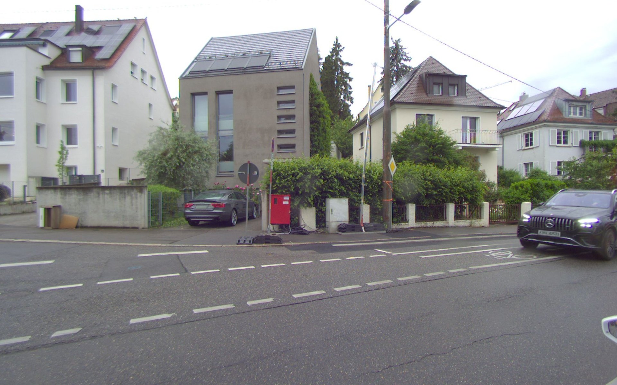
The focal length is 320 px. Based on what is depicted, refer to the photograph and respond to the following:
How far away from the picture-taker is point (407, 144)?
1931 cm

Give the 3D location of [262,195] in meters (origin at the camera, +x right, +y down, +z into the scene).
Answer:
(-1.72, 0.01, 11.25)

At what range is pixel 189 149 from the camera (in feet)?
48.7

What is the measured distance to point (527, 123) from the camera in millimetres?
32366

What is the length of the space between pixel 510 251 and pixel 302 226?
20.5ft

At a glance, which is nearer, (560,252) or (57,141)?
(560,252)

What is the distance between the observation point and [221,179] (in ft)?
62.6

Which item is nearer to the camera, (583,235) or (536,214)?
(583,235)

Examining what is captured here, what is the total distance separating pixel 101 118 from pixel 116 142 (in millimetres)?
1989

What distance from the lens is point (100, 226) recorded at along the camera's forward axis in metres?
11.5

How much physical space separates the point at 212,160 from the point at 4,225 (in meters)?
8.12

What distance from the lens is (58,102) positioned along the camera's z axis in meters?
21.9

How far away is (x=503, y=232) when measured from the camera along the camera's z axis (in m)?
12.4

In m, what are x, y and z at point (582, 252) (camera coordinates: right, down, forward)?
(7.14, 1.48, 8.33)

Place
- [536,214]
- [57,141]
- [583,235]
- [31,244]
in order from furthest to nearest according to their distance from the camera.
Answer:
[57,141] > [536,214] > [583,235] > [31,244]

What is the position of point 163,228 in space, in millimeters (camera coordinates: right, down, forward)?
(-5242, 1147, 11254)

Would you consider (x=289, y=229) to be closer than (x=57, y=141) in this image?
Yes

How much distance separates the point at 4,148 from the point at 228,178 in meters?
15.1

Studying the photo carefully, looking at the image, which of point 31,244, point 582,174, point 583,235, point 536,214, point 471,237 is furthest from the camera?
point 582,174

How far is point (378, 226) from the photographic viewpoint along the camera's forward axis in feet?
38.5

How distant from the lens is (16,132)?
20.5m

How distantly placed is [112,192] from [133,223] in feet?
4.35

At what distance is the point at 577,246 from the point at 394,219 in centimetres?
586
